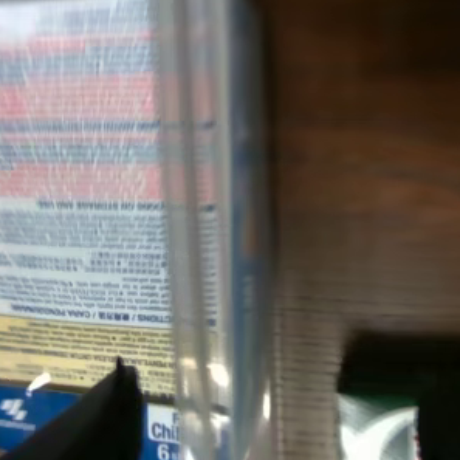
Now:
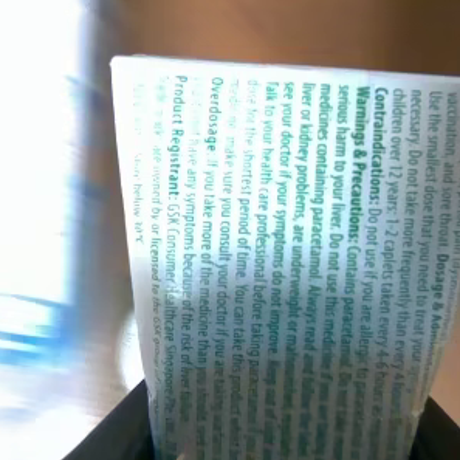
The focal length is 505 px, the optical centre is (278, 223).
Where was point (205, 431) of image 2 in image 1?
moved
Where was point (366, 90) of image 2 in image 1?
moved
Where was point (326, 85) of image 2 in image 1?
moved
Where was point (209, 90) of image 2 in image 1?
moved
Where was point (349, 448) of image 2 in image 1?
moved
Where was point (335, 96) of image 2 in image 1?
moved
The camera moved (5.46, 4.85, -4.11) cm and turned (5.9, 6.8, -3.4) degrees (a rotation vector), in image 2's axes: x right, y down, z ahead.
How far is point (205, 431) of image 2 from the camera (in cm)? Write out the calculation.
Same point in image 1: it moved, so can't triangulate
Depth by eye ≈ 7.2 cm
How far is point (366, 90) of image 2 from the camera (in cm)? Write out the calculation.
Same point in image 1: it moved, so can't triangulate
Depth by eye ≈ 6.3 cm
